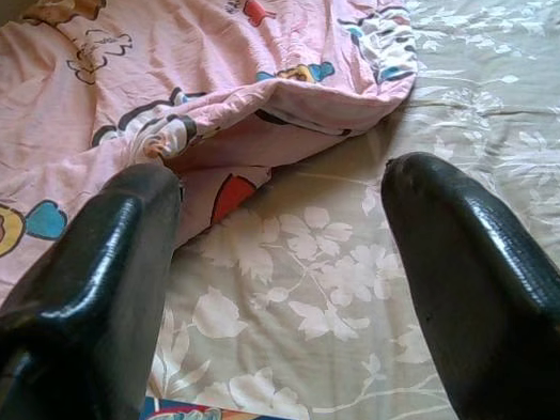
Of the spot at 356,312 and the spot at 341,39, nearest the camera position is the spot at 356,312.
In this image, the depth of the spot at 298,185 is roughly 47.9 centimeters.
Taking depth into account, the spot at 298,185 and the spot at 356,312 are 16.3 centimeters apart.
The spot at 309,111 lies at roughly 45.8 centimeters from the camera.
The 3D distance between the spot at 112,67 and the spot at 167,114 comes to 23.6 centimeters.
